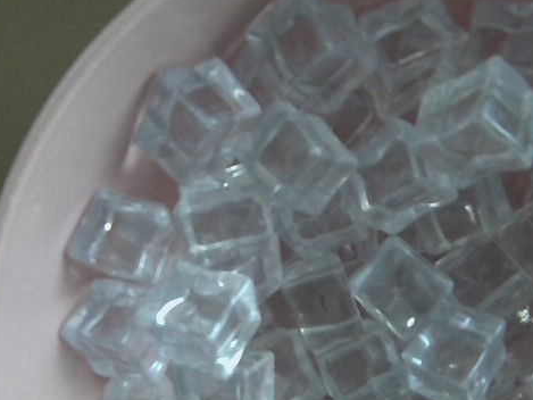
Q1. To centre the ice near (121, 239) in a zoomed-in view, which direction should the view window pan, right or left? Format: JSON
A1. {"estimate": "left"}

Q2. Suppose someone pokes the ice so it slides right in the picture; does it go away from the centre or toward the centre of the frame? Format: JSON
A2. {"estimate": "toward the centre"}

